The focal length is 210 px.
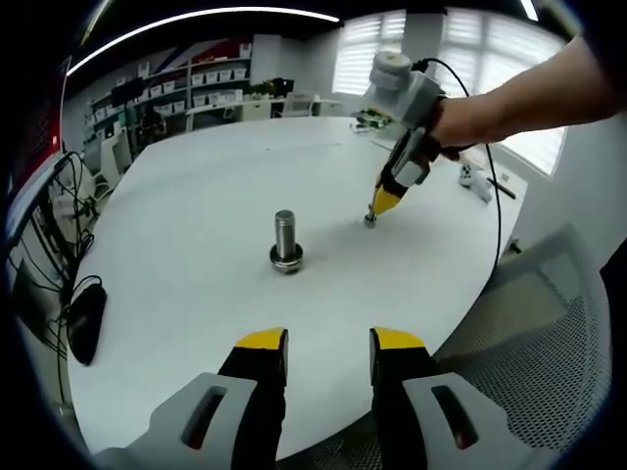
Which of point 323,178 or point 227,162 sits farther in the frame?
point 227,162

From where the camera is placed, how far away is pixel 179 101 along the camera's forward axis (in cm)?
317.7

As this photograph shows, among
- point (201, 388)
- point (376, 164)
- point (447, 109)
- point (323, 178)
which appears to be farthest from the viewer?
point (376, 164)

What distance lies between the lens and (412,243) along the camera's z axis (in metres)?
0.29

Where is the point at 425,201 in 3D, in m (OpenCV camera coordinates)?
(0.212, -0.079, 0.400)

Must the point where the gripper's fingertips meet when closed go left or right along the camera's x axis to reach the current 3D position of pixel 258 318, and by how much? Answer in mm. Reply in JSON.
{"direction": "left", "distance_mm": 62}

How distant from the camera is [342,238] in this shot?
0.28 metres

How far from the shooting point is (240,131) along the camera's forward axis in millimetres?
731

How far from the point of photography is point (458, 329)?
18.2 centimetres

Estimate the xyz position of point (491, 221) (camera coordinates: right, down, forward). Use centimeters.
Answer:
(40.3, -4.0, 38.5)

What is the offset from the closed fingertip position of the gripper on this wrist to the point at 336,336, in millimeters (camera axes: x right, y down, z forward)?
(13, 40, 51)

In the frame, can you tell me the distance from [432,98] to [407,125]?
1.72 inches

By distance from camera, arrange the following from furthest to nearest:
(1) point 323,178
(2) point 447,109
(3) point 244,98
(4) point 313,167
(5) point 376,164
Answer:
(3) point 244,98 > (5) point 376,164 > (4) point 313,167 > (1) point 323,178 > (2) point 447,109

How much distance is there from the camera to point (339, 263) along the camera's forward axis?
244mm

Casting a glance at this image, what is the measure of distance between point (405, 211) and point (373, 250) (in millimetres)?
135

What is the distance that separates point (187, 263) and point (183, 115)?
539.0 cm

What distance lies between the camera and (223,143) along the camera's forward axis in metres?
0.59

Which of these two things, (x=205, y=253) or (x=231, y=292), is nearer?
(x=231, y=292)

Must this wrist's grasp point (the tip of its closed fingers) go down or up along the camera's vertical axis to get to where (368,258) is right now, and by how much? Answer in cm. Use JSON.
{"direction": "up", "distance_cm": 2.6}

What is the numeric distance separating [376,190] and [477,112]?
17.8 cm

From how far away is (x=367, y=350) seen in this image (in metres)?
0.17

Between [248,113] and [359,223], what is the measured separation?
9.529ft

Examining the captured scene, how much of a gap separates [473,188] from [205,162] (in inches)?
30.47

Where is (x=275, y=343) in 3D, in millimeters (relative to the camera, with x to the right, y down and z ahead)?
(-24, 51, 89)

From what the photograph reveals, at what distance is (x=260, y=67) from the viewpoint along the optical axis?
3555 mm

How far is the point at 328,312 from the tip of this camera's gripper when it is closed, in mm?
74

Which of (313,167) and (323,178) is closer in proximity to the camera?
(323,178)
